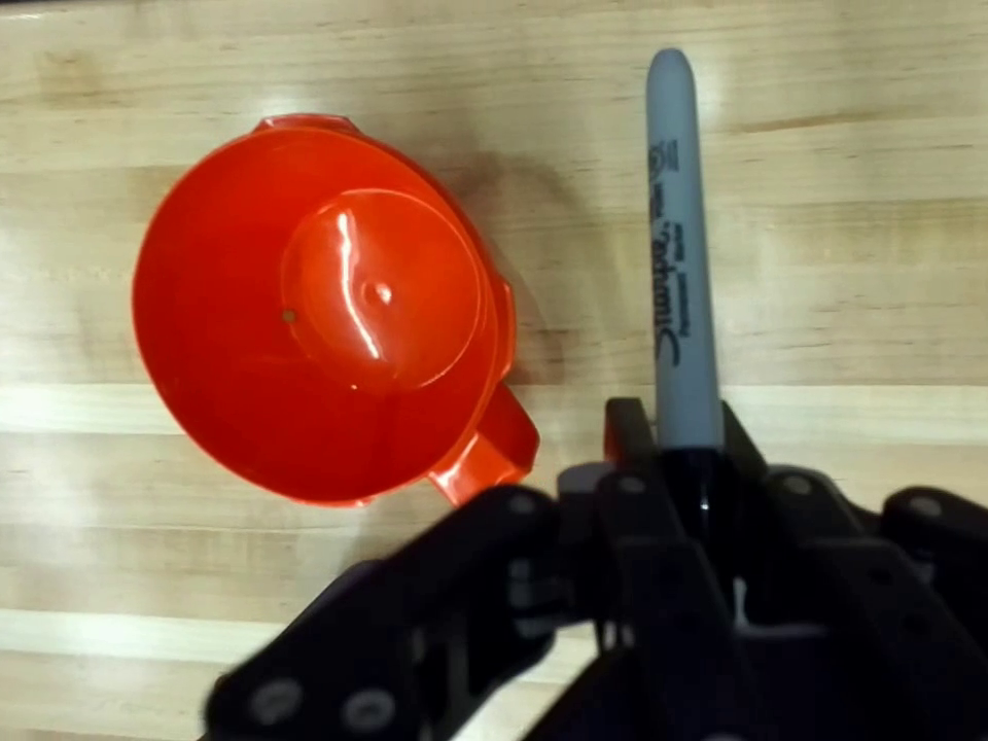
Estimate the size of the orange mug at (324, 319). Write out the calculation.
Real span ≈ 14.3 cm
Edge pixels: (287, 116), (358, 503)
Span in pixels = √((358 − 287)² + (503 − 116)²) = 393 px
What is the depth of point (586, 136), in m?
0.32
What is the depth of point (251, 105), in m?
0.34
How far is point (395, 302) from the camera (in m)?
0.35
